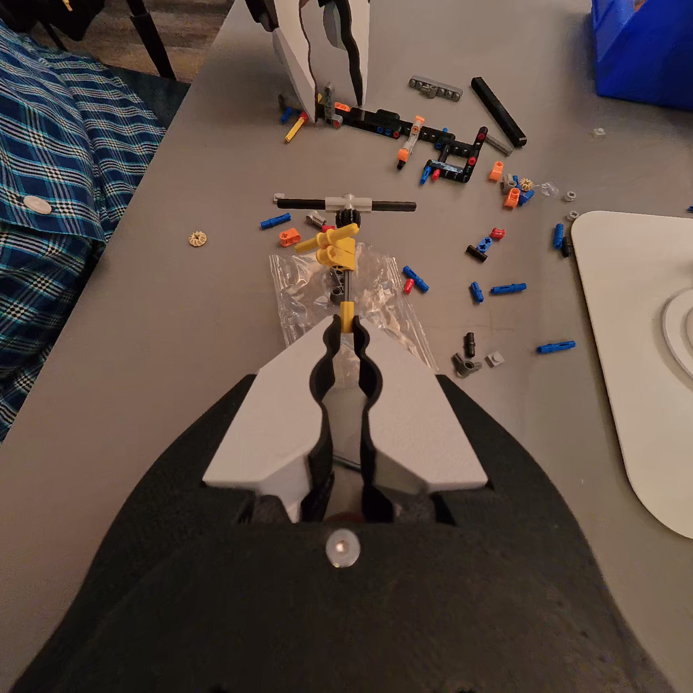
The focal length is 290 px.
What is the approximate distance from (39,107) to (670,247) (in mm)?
451

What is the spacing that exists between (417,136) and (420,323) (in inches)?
7.34

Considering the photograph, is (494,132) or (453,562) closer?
(453,562)

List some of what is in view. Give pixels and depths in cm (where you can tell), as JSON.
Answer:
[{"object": "axle assembly", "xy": [339, 258], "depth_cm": 13.9}, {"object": "clear bag", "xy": [360, 296]}]

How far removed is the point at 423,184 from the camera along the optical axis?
25.0 centimetres

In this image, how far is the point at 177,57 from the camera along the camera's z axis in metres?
1.548

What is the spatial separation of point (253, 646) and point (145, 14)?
2.977 ft

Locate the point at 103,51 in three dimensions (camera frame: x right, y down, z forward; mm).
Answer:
(-1277, -1550, 1526)

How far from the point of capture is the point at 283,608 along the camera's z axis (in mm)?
43

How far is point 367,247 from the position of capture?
0.731 ft

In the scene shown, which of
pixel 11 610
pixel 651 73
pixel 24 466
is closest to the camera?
pixel 11 610

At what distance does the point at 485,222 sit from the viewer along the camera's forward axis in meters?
0.235

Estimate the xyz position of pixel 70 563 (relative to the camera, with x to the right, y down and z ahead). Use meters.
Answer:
(-0.138, 0.109, 0.145)

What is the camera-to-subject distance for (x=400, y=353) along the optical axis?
0.105 metres

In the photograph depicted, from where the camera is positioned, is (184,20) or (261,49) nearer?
(261,49)

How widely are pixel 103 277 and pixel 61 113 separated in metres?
0.116

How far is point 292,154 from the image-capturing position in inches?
10.33

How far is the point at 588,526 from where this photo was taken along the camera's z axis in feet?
0.507
